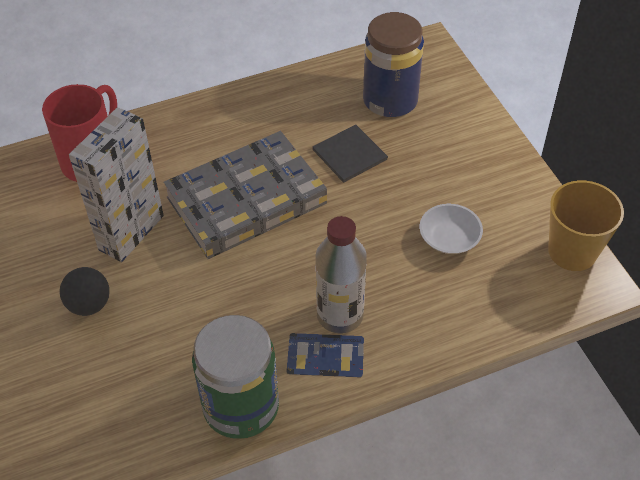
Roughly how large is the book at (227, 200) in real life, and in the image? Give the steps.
Actual size ~ 17.4 cm
Opposite edges: (183, 221), (306, 163)
Size in the image = sqrt((306 - 183)**2 + (221 - 163)**2) = 136 px
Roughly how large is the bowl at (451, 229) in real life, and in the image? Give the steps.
Actual size ~ 7.6 cm
Opposite edges: (420, 229), (482, 229)
Size in the image = 482 - 420 = 62 px
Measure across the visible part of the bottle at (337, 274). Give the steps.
Actual size ~ 5.3 cm
Opposite edges: (316, 274), (365, 274)
Size in the image = 365 - 316 = 49 px
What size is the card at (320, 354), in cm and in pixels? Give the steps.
Actual size ~ 8.4 cm
Opposite edges: (288, 353), (362, 356)
Size in the image = sqrt((362 - 288)**2 + (356 - 353)**2) = 74 px
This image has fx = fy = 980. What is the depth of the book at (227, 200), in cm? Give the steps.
Depth = focal length * actual size / size in the image = 980 * 17.4 / 136 = 125.4 cm
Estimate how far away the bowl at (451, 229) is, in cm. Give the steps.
Depth = focal length * actual size / size in the image = 980 * 7.6 / 62 = 120.1 cm
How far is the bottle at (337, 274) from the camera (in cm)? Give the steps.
Depth = focal length * actual size / size in the image = 980 * 5.3 / 49 = 106.0 cm
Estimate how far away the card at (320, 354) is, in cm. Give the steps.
Depth = focal length * actual size / size in the image = 980 * 8.4 / 74 = 111.2 cm
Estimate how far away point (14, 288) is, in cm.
117.3
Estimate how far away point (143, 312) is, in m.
1.151
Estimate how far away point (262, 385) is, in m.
0.978
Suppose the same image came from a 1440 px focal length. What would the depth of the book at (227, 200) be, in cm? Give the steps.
Depth = focal length * actual size / size in the image = 1440 * 17.4 / 136 = 184.2 cm
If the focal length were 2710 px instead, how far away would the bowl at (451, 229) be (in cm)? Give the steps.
Depth = focal length * actual size / size in the image = 2710 * 7.6 / 62 = 332.2 cm
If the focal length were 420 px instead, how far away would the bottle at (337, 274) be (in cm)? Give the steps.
Depth = focal length * actual size / size in the image = 420 * 5.3 / 49 = 45.4 cm
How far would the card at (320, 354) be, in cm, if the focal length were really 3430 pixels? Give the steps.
Depth = focal length * actual size / size in the image = 3430 * 8.4 / 74 = 389.4 cm
